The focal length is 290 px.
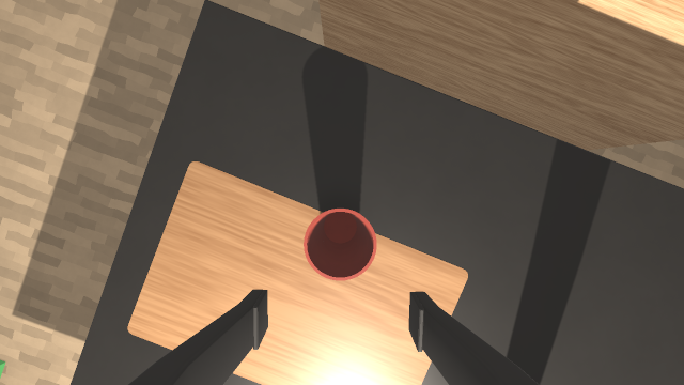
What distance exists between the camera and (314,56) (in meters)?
0.350

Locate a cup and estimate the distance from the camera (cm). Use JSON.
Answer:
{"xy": [340, 244], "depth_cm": 35.3}

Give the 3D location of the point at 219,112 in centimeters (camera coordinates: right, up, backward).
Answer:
(-15.1, 9.8, -35.2)

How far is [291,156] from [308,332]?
0.224 m

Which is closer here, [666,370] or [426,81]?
[666,370]

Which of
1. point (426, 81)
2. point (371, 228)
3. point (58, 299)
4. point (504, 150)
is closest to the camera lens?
point (371, 228)

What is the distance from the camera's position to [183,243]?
360 millimetres

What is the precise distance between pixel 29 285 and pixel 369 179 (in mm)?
1709

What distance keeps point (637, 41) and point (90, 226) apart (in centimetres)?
184.6

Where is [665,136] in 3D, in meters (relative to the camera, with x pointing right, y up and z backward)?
(0.943, 0.164, -0.836)

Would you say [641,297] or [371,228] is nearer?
[371,228]

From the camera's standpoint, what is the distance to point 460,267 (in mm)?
364

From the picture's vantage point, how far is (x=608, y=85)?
2.329 ft

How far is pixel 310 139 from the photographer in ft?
1.164

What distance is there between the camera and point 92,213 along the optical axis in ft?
4.047

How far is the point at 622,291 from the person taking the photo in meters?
0.367

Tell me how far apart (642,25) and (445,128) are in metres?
0.499

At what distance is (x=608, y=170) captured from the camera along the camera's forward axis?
1.177 ft
